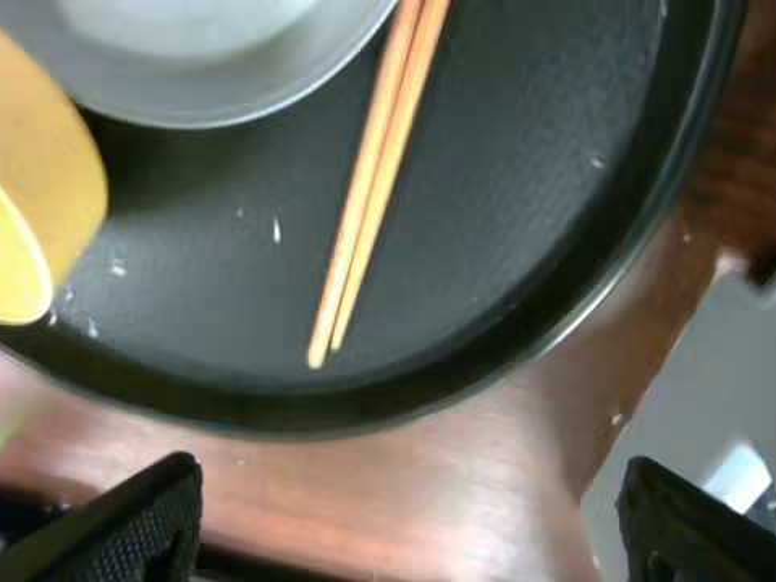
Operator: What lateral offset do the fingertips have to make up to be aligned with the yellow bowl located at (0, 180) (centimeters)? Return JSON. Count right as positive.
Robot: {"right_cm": -11.7}
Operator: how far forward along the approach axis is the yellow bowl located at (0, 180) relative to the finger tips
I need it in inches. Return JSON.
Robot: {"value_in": 3.0}
